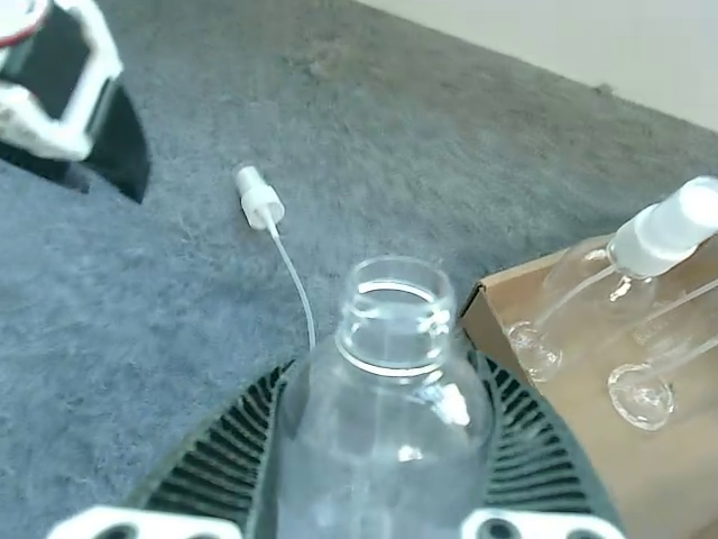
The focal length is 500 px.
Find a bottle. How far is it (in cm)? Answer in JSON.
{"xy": [601, 285], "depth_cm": 21.4}
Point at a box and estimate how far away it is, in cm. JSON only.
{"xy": [659, 476], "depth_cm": 25.8}
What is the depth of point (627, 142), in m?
0.394
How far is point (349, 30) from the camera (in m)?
0.436
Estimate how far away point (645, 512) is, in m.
0.247
